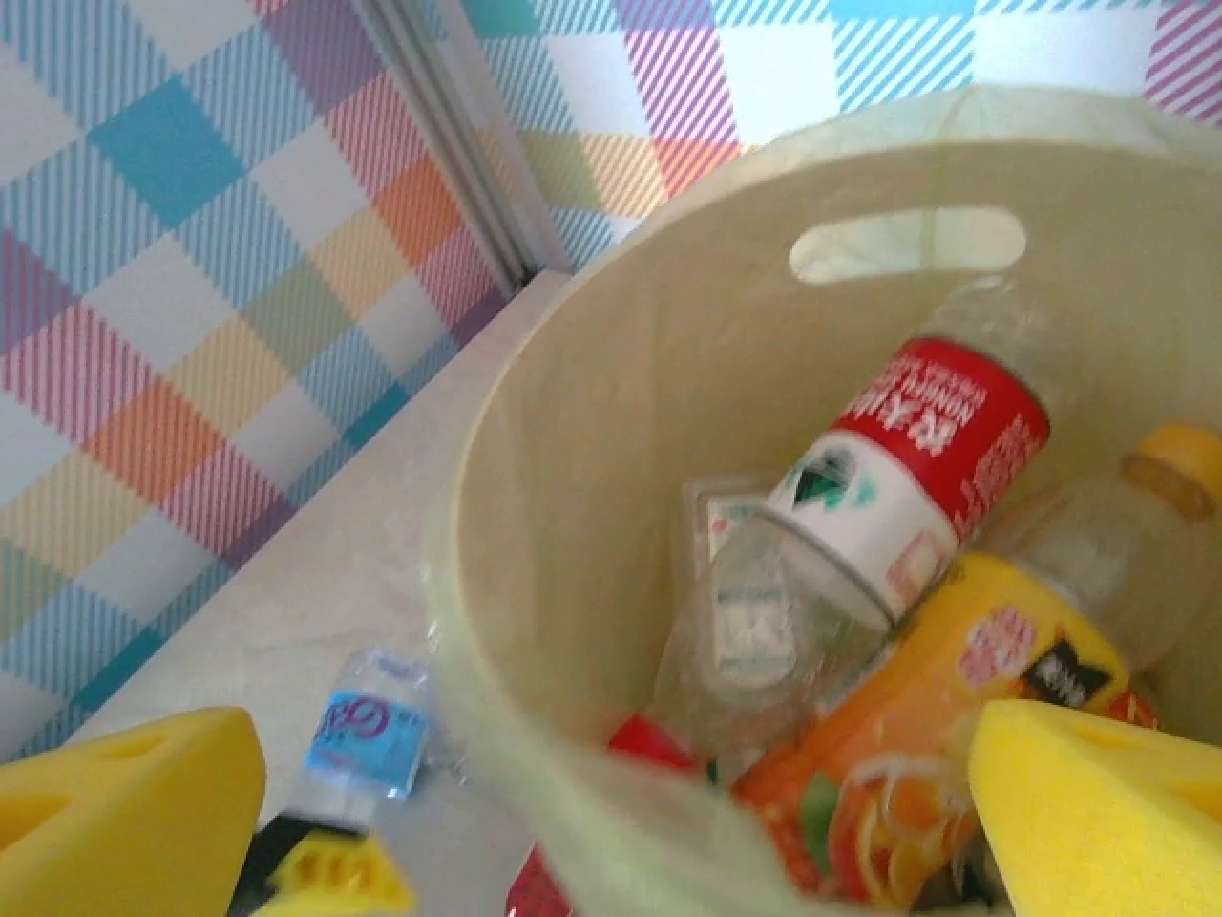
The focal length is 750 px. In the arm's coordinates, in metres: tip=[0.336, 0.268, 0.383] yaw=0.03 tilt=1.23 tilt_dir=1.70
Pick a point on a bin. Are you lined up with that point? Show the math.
Bin: at (701, 348)
Going straight down, the gripper lands at: (719, 888)
Offset right in the picture ≈ 0.008 m (as if seen from straight overhead; perspective puts the point's pixel left of the landing spot)
Offset up in the picture ≈ 0.221 m
Picture right, in the arm's axes = (cos(yaw), sin(yaw)) = (cos(0.03), sin(0.03)) = (1.000, 0.030)
Picture up, in the arm's axes = (-sin(yaw), cos(yaw)) = (-0.030, 1.000)
Move = offset right × picture right + offset up × picture up = 0.008 × (1.000, 0.030) + 0.221 × (-0.030, 1.000) = (0.001, 0.221) m
Target = tip + move = (0.336, 0.268) + (0.001, 0.221) = (0.337, 0.489) m
Distance to move = √(0.001² + 0.221²) = 0.221 m
Lined up (within 0.02 m)? 0.221 ≥ 0.02, so no
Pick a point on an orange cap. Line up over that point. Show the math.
Orange cap: at (1190, 449)
Going straight down, the gripper lands at: (719, 888)
Offset right in the picture ≈ 0.161 m
Offset up in the picture ≈ 0.133 m
Picture right, in the arm's axes = (cos(yaw), sin(yaw)) = (cos(0.03), sin(0.03)) = (1.000, 0.030)
Picture up, in the arm's axes = (-sin(yaw), cos(yaw)) = (-0.030, 1.000)
Move = offset right × picture right + offset up × picture up = 0.161 × (1.000, 0.030) + 0.133 × (-0.030, 1.000) = (0.157, 0.138) m
Target = tip + move = (0.336, 0.268) + (0.157, 0.138) = (0.493, 0.406) m
Distance to move = √(0.157² + 0.138²) = 0.209 m
Lined up to begin with (within 0.02 m)? 0.209 ≥ 0.02, so no
